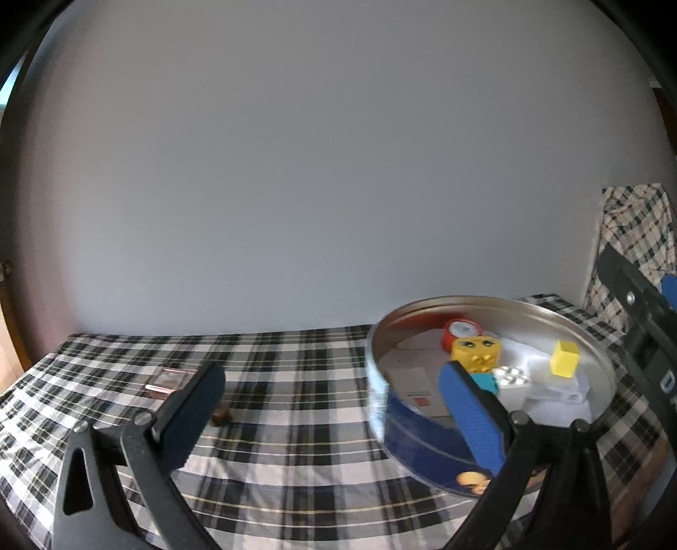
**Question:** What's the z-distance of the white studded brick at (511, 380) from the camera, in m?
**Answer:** 0.174 meters

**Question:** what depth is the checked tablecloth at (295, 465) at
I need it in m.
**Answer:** 0.171 meters

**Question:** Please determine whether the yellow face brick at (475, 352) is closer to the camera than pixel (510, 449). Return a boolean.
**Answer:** false

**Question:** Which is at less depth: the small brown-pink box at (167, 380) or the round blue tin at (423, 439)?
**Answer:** the round blue tin

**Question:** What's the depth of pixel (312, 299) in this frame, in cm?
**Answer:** 40.0 centimeters

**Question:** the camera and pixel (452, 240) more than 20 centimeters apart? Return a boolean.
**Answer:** true

